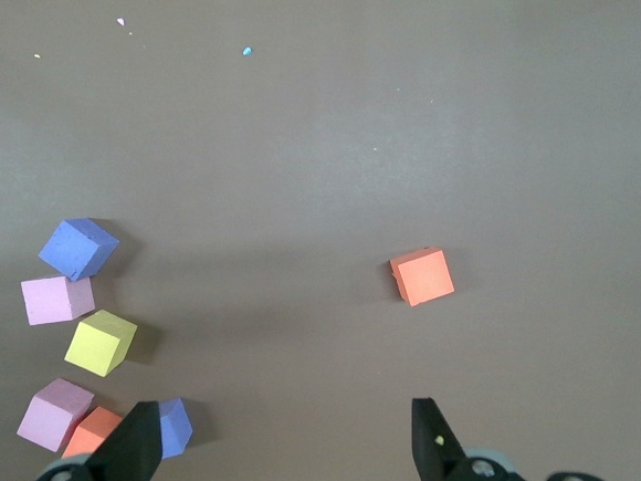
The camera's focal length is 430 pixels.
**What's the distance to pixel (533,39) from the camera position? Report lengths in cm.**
approximately 59.5 cm

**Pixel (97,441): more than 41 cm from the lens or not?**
yes

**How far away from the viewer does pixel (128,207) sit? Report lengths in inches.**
approximately 23.9 in

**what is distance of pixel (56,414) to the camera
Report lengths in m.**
approximately 0.573 m

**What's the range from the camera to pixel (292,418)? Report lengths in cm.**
approximately 64.2 cm

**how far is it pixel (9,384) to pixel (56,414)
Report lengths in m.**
approximately 0.124 m

